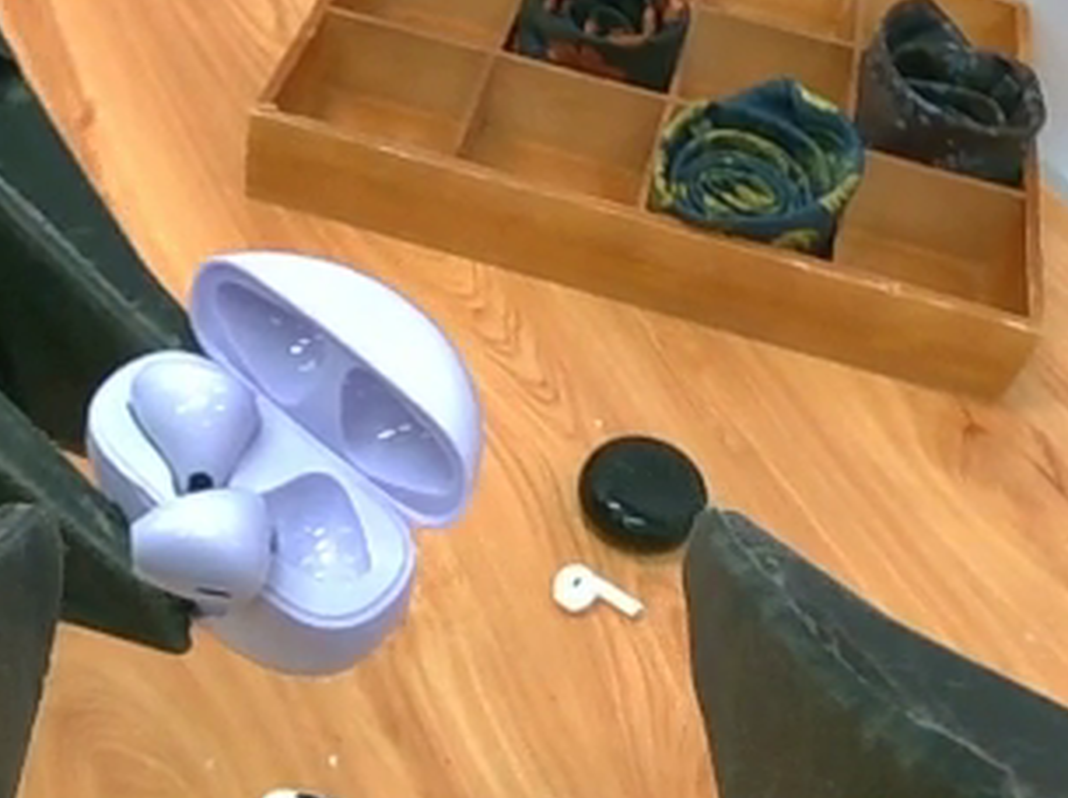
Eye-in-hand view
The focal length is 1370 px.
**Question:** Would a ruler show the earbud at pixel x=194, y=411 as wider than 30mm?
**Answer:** no

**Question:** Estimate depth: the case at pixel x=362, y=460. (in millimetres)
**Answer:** 174

